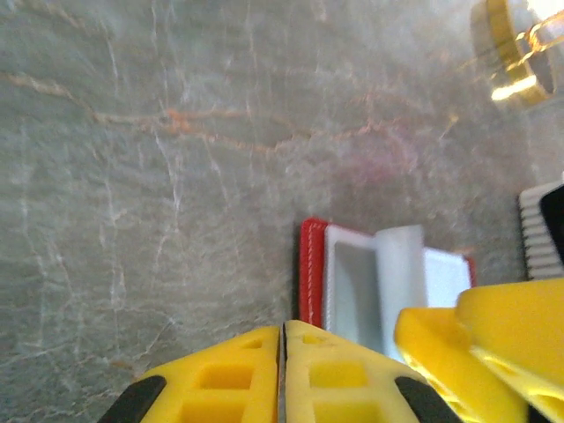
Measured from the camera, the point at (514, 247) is 31 centimeters away.
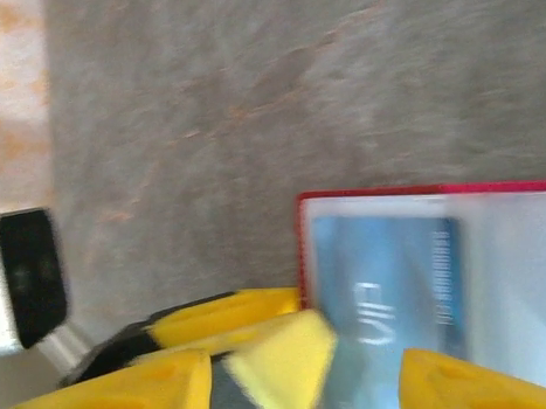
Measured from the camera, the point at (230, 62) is 22 centimeters away.
